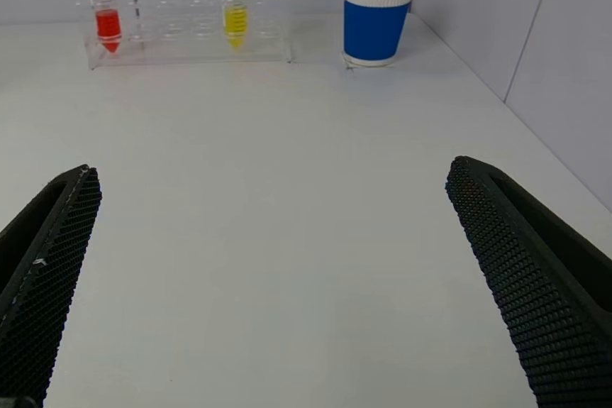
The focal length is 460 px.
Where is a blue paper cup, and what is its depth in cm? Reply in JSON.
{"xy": [368, 42], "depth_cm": 49.8}
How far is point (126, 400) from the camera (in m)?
0.223
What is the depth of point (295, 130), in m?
0.415
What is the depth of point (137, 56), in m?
0.551
